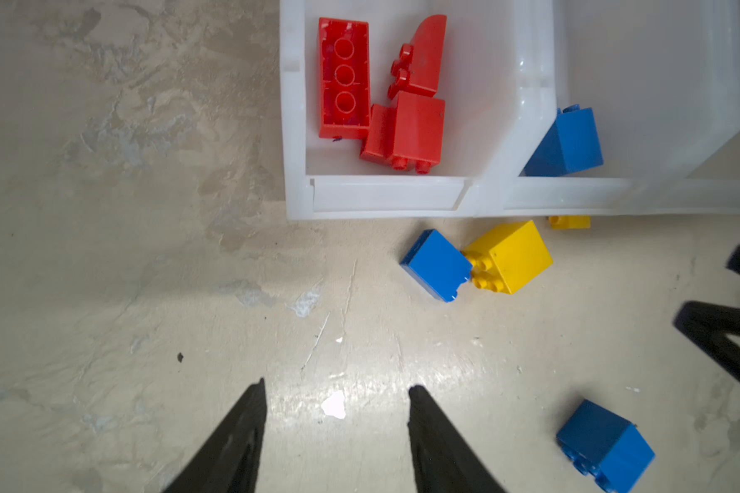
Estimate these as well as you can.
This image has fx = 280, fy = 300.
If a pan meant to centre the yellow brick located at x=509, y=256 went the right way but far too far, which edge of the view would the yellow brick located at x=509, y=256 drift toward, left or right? left
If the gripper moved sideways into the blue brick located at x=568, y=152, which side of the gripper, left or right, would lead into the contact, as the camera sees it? right
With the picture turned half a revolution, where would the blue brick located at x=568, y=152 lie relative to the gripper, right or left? left
